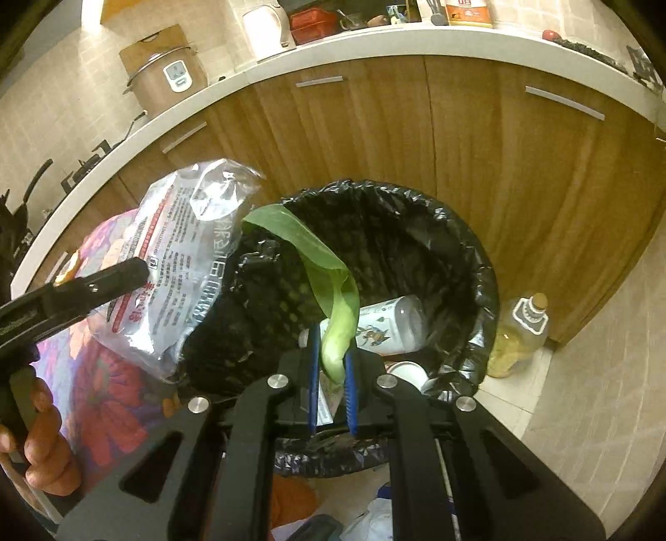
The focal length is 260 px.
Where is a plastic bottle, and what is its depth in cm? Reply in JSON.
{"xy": [391, 320], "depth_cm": 27.4}
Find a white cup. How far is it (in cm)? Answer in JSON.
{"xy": [410, 372], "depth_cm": 25.0}
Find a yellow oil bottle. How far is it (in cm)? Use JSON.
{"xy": [520, 333], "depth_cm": 46.1}
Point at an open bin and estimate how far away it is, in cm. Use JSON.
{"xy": [470, 249], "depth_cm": 16.7}
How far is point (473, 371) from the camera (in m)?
0.117
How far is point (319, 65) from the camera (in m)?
0.423
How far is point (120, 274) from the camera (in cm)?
10.6
